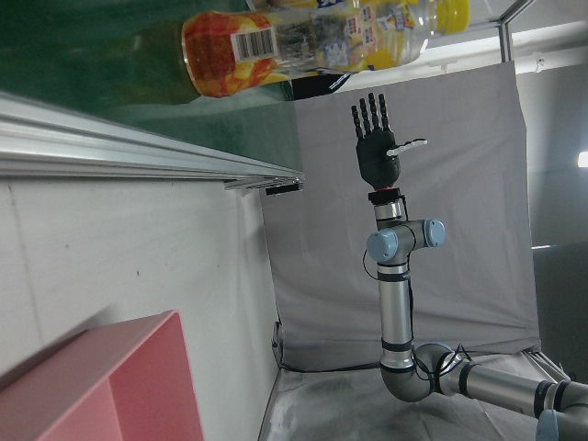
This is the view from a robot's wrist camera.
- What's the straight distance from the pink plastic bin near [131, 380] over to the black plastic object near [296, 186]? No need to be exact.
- 84 centimetres
